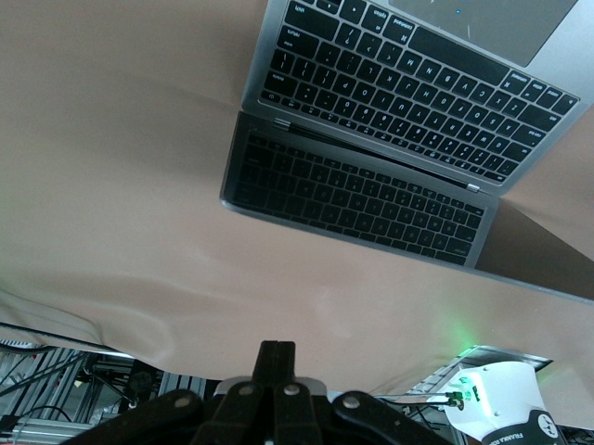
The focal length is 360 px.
1. At which pixel can you see the can, and how far away, in millimeters?
This image doesn't seem to have a can in it.
2. At which pixel can you see the laptop, and how far away, in millimeters?
(408, 83), 318mm
3. please estimate depth for the surface at (90, 64)
(in millimeters)
Approx. 302mm
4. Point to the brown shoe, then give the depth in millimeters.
I'd need a view that shows the brown shoe, and this one doesn't.
5. What distance is the surface at (413, 322) from the camera at? (in millimeters)
Approx. 590mm
